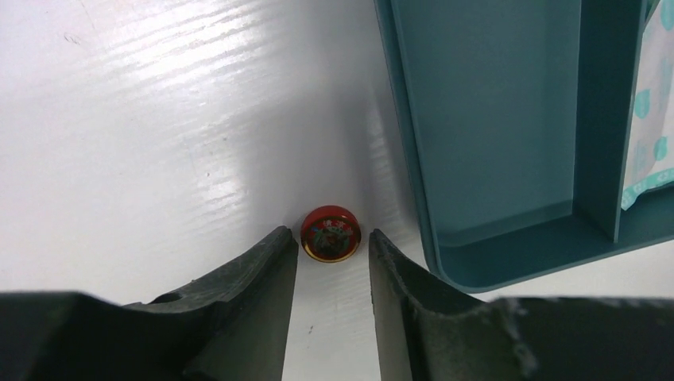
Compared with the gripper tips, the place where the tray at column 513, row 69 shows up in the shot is higher.
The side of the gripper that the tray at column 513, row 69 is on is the right.
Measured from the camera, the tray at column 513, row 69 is 5.2 inches away.
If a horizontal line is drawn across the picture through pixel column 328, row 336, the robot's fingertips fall above it.
